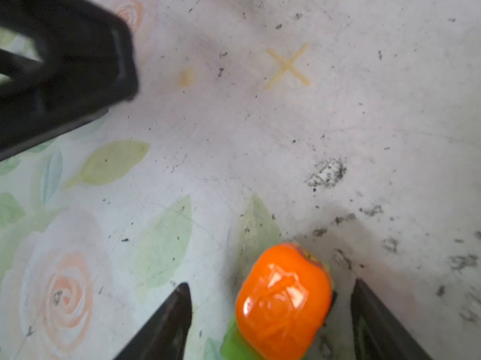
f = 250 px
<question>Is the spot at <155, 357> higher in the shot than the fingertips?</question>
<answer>No.</answer>
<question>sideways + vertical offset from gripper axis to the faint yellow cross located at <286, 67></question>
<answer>Right 1.0 centimetres, up 6.8 centimetres.</answer>
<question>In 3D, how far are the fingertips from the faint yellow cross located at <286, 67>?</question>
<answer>About 10.2 centimetres.</answer>
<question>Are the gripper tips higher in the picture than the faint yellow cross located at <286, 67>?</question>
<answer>No.</answer>
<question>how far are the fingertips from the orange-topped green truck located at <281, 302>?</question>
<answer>About 2.6 centimetres.</answer>
